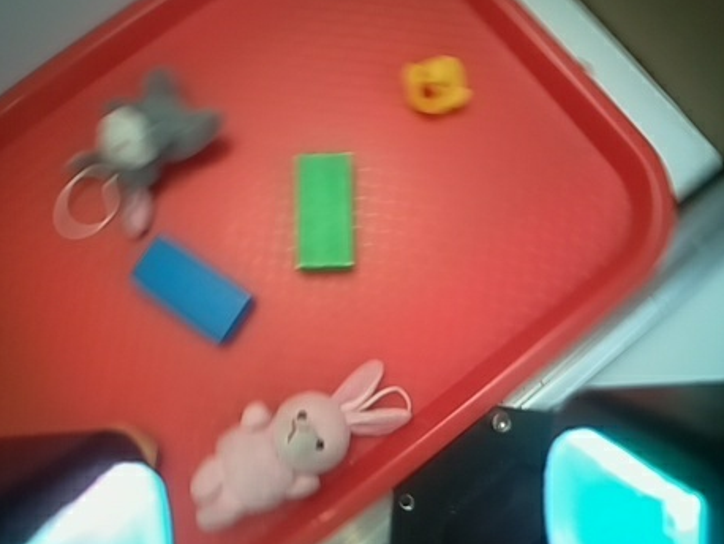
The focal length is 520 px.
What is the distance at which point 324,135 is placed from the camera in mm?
287

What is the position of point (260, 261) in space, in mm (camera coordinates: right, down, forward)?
(-55, -5, 279)

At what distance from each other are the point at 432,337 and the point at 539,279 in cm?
6.6

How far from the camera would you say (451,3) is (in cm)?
29.6

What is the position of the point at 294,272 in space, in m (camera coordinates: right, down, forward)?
(-0.036, 0.001, 0.278)

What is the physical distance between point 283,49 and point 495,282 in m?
0.18

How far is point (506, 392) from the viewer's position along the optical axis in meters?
0.26

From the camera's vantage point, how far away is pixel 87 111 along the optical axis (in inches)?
11.41

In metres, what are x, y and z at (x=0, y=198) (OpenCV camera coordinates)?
(-0.205, -0.041, 0.284)

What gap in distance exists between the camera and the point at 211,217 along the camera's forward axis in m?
0.28

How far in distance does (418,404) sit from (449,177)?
122 millimetres

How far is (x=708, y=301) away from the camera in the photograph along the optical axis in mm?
276

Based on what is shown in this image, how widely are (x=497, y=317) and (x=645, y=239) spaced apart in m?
0.09

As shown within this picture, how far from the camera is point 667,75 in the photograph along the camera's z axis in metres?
0.29

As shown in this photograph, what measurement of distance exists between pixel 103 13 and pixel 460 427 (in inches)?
11.88

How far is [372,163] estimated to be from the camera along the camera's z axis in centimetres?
28.5

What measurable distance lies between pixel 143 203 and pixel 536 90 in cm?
22.8

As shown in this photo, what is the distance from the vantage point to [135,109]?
0.877ft
